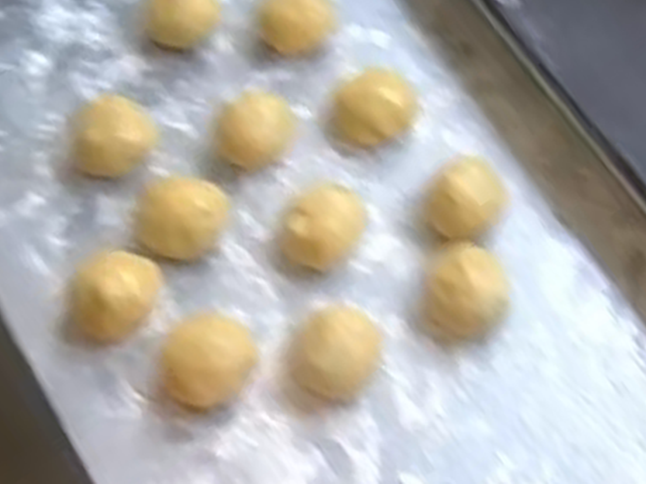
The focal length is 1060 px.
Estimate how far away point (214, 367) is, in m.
0.649
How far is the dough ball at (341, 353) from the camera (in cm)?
67.4
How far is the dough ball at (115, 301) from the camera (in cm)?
69.4
